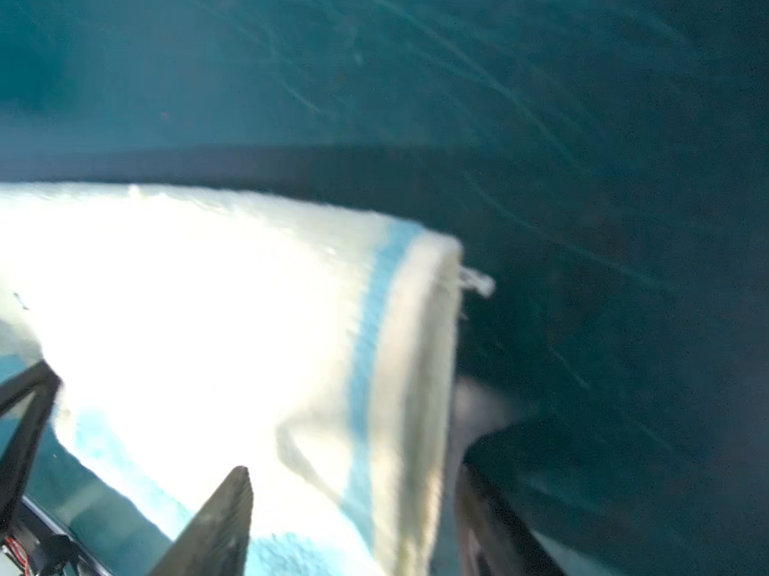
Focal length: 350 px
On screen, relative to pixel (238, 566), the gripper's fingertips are higher.
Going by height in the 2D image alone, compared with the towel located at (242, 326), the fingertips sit lower.
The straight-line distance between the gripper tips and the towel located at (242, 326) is 48 mm.
